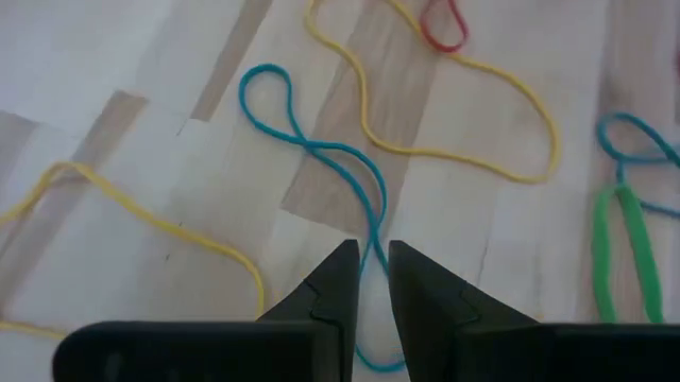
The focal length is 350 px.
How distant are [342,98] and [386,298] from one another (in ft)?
0.307

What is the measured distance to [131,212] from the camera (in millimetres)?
138

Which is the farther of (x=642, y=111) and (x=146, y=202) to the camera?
(x=642, y=111)

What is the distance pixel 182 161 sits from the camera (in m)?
0.147

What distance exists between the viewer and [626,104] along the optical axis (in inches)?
7.24

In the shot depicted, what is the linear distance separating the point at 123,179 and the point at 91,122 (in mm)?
31

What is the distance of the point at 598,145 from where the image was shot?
6.84 inches

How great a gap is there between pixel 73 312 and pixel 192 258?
1.76 inches

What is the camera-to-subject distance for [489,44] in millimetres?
186

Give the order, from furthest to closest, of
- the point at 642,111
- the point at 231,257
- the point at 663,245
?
the point at 642,111
the point at 663,245
the point at 231,257

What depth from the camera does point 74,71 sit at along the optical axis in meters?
0.154

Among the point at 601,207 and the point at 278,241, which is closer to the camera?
the point at 278,241

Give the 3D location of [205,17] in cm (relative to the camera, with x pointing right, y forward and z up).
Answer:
(-6.7, 17.0, 8.8)

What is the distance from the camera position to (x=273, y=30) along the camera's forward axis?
0.173 m

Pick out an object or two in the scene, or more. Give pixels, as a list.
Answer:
- blue band [318,149]

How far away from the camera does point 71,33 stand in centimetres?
15.9

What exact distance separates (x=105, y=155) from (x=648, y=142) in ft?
0.857

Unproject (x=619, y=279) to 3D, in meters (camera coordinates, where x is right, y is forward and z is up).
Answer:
(0.125, 0.153, -0.039)
